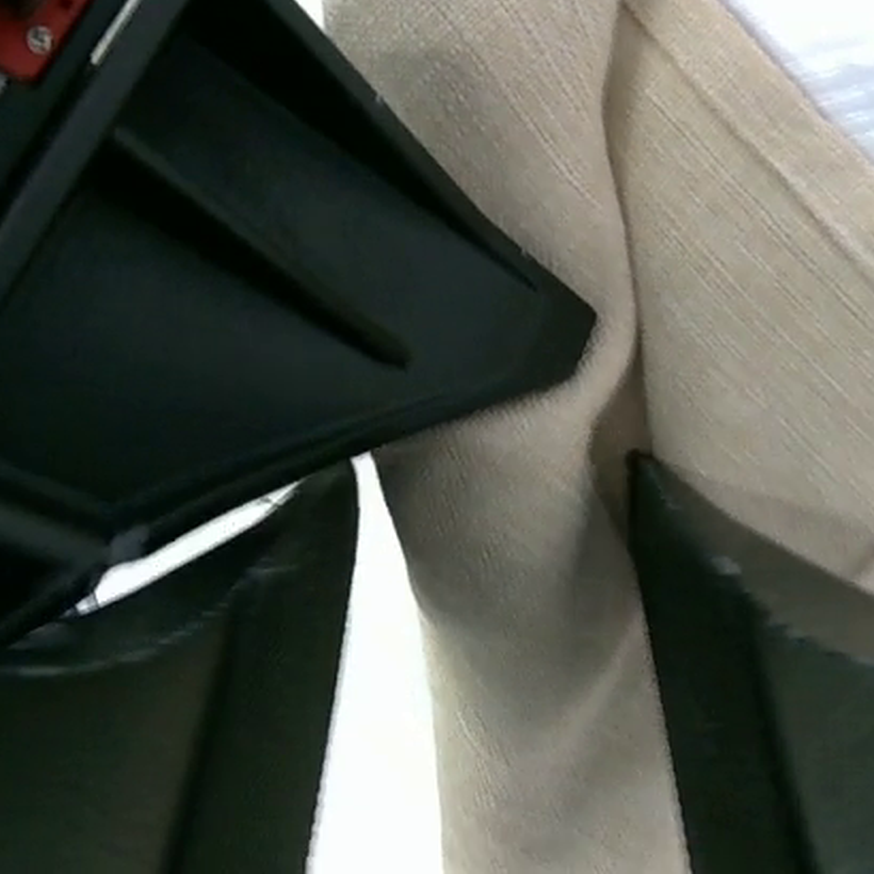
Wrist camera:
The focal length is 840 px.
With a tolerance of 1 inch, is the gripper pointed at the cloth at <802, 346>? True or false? False
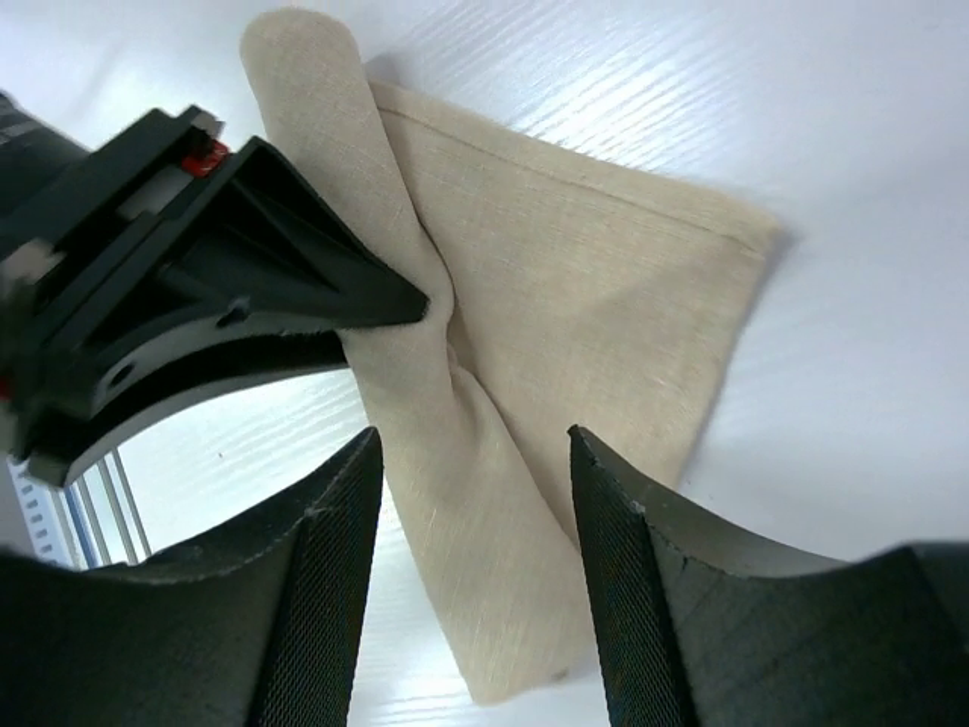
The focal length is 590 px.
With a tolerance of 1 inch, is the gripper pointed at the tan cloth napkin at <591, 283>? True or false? False
